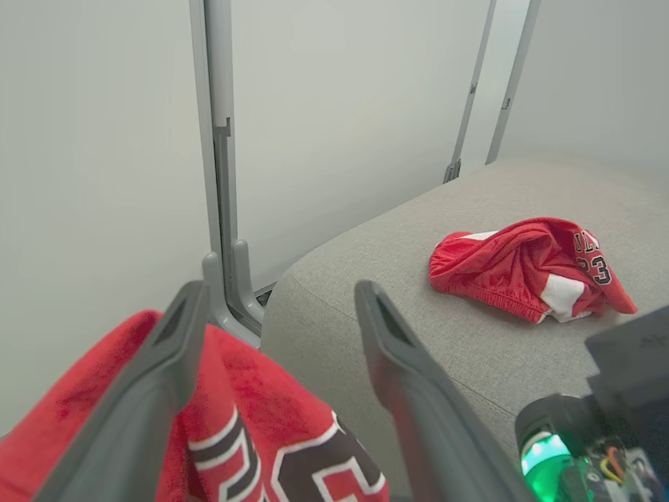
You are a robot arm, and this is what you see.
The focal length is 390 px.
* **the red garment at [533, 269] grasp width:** 11.4 centimetres
